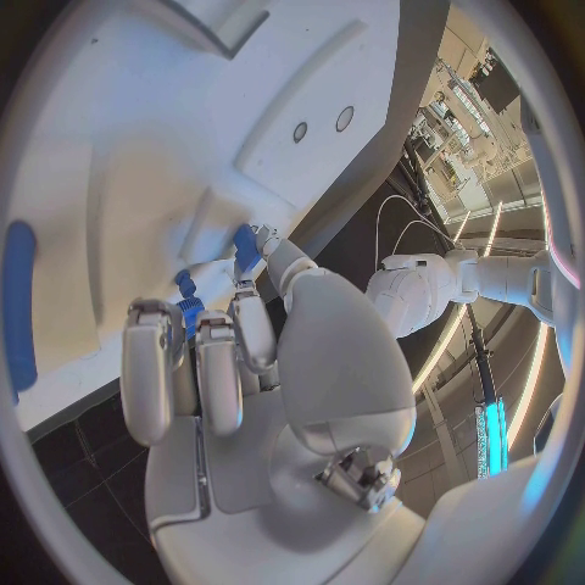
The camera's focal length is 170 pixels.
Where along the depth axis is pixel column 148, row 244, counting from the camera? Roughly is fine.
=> 8 centimetres.
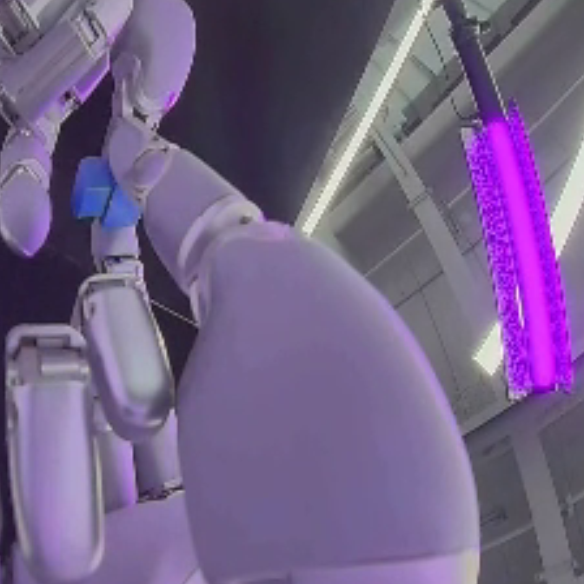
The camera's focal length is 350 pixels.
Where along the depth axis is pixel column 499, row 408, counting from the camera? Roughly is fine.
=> 155 centimetres.
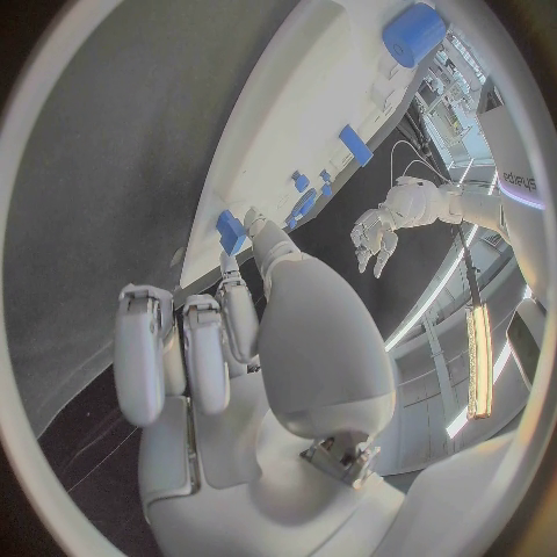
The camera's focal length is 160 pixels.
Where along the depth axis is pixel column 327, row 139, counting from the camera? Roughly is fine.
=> 12 centimetres.
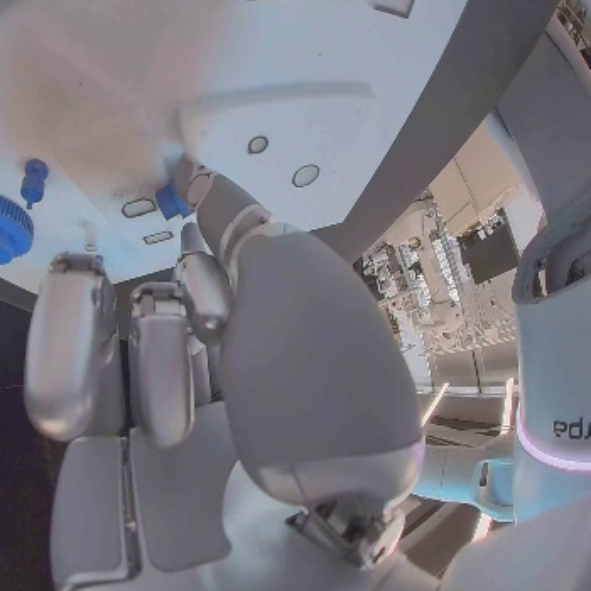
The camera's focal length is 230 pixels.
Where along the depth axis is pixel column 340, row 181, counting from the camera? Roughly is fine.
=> 19 centimetres.
